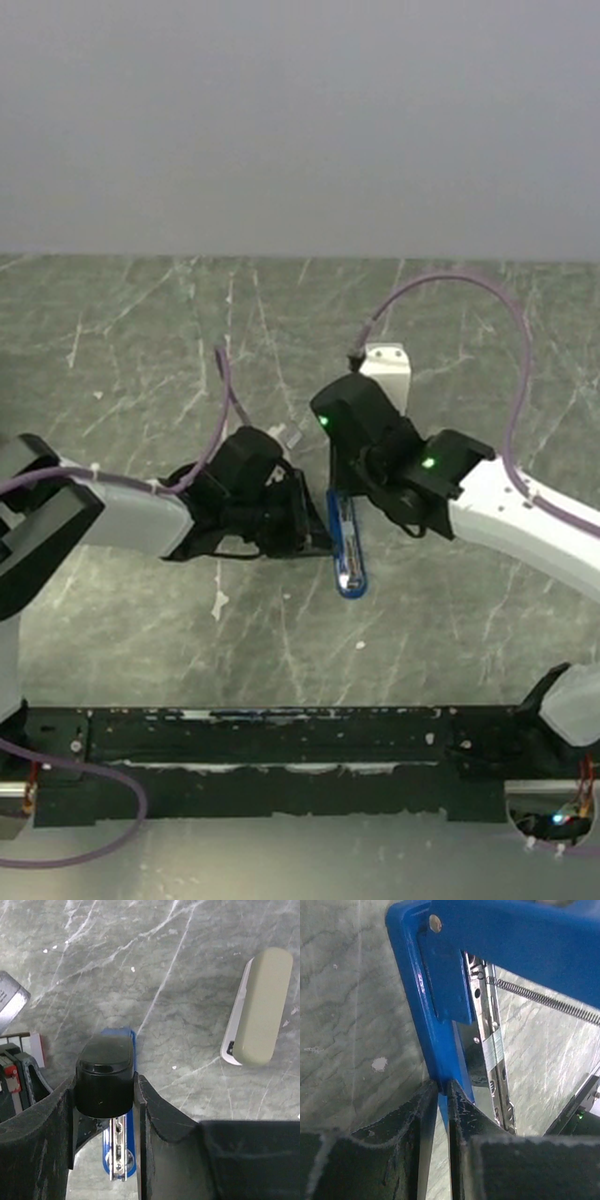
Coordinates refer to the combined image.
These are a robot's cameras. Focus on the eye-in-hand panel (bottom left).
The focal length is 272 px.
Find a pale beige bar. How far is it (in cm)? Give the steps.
Location: (257, 1006)
Opposite edges: (243, 1064), (272, 947)
Size in pixels = √((272 − 243)² + (1064 − 947)²) = 121 px
True size ≈ 10.4 cm
Distance = focal length × true size / size in pixels = 272 × 10.4 / 121 = 23.4 cm
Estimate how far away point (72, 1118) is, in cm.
12.7
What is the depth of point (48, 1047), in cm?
28.7
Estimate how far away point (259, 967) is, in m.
0.231
